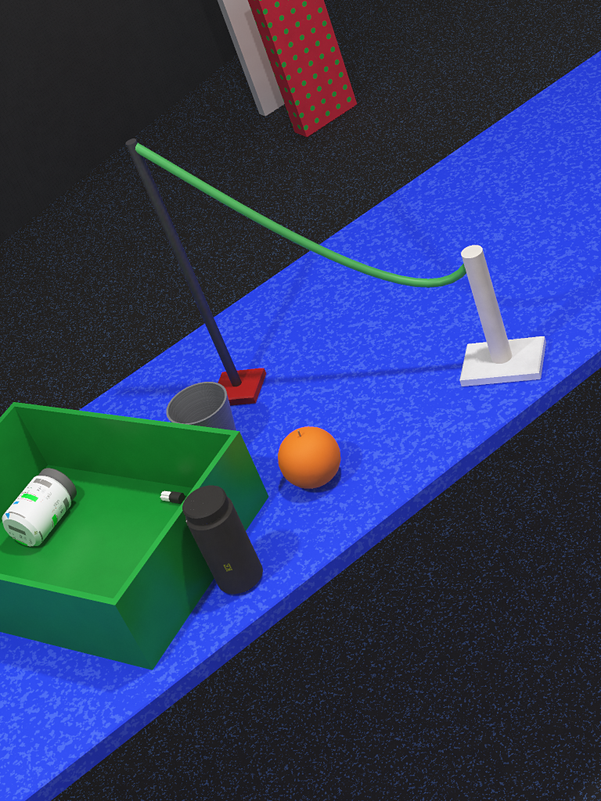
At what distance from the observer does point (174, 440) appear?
6.256ft

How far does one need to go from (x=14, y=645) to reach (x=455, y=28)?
3.466 metres

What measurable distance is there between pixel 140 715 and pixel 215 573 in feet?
0.638

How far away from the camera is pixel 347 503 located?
184.9 centimetres

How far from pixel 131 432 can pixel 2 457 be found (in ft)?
0.711

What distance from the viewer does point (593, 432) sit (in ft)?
10.149

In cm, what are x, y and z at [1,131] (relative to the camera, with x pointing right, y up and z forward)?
(-95.0, 85.8, 453.4)

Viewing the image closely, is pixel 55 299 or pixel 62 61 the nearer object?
pixel 55 299

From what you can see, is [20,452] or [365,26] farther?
[365,26]

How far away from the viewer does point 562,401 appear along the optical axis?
3.200m

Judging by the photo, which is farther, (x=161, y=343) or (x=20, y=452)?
(x=161, y=343)

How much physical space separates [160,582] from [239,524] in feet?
0.386

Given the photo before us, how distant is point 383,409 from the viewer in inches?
77.64

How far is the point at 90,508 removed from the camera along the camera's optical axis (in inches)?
78.82

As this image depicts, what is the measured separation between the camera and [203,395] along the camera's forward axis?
78.46 inches

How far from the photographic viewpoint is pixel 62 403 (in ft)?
12.513

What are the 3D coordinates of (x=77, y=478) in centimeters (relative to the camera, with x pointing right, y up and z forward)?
(-32.4, -11.3, 206.4)
